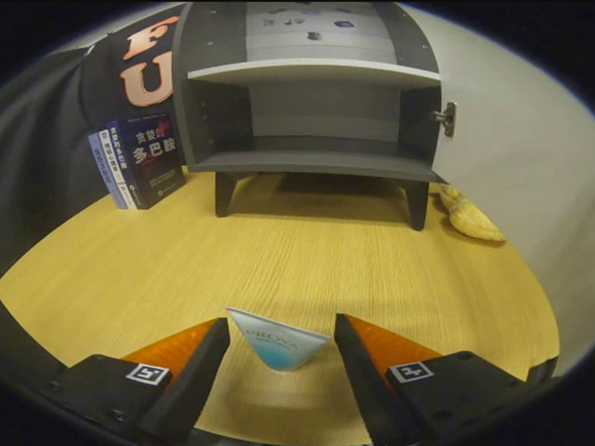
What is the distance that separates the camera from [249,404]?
14.1 cm

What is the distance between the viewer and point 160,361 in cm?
7.9

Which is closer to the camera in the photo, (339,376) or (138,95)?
(339,376)

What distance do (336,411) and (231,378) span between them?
95 millimetres

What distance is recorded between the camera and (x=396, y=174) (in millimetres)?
336

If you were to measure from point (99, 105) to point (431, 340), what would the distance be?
4.326 ft

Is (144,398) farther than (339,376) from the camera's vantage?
No

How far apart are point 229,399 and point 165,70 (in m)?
0.99

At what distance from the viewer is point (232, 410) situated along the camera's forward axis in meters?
0.13

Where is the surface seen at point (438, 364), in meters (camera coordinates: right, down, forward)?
(0.056, 0.061, 0.068)

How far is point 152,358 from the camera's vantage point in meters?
0.08

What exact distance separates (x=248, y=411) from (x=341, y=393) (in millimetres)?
78

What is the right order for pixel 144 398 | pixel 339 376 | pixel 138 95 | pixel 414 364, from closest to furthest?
pixel 144 398
pixel 414 364
pixel 339 376
pixel 138 95

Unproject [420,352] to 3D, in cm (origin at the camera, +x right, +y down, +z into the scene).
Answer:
(5.9, 6.7, 8.9)

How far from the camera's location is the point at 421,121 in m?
0.41

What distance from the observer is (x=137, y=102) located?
0.69 m

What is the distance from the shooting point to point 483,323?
201 mm

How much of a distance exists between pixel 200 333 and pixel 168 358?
3.5 cm

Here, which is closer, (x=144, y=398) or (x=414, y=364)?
(x=144, y=398)

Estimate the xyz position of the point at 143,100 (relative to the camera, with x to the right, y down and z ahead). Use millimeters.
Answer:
(-573, -558, 688)

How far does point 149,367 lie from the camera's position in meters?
0.07

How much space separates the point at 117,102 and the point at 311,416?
1.19 meters

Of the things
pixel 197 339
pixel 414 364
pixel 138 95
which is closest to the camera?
pixel 414 364
